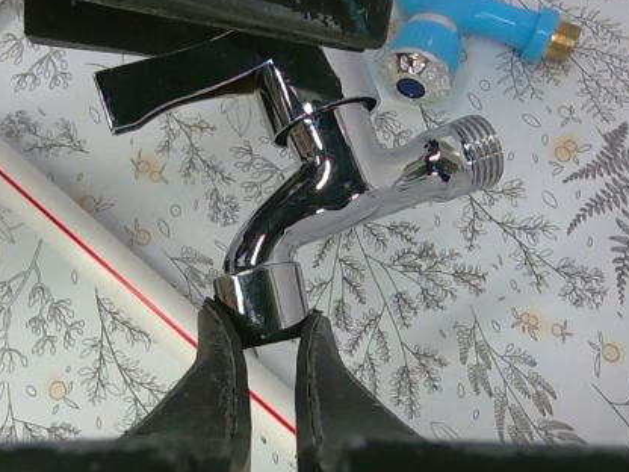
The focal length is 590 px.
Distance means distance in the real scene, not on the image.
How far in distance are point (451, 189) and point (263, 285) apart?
54 mm

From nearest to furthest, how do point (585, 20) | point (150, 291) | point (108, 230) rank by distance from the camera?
1. point (150, 291)
2. point (108, 230)
3. point (585, 20)

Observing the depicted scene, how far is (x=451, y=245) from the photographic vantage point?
0.311 m

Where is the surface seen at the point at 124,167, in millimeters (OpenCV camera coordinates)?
(-105, -38, 322)

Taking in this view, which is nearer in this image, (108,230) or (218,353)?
(218,353)

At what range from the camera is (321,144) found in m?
0.143

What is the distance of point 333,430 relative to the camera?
78mm

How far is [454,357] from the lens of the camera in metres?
0.296

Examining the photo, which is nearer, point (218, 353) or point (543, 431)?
point (218, 353)

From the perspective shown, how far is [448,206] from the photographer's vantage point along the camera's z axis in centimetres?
31.6

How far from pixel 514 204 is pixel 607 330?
0.077m

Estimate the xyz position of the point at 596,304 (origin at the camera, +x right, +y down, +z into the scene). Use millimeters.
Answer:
(142, 35, 303)

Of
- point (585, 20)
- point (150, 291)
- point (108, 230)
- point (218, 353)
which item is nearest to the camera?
point (218, 353)

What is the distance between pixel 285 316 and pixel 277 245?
0.017 m

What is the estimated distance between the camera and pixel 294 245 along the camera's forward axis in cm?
14.4

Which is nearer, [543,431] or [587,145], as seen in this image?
[543,431]

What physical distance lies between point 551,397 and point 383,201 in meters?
0.196

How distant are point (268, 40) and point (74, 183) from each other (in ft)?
0.707

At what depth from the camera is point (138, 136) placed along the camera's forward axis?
0.327 metres

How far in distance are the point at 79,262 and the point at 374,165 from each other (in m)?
0.193

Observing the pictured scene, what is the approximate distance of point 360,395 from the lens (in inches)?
3.69

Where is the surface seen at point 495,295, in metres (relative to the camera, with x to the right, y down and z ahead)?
(0.091, 0.031, 0.304)

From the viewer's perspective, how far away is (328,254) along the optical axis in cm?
31.0
